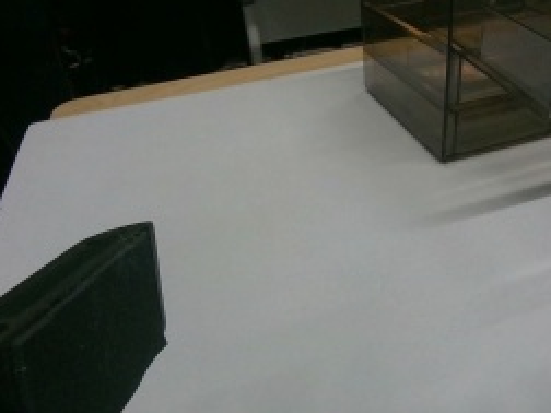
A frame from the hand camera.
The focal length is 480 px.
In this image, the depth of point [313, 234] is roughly 0.257m.
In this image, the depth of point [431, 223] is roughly 0.247m.
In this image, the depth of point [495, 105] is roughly 0.273m.
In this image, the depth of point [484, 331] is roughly 0.187m.
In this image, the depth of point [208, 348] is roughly 0.208m.
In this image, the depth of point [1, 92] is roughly 1.372m.
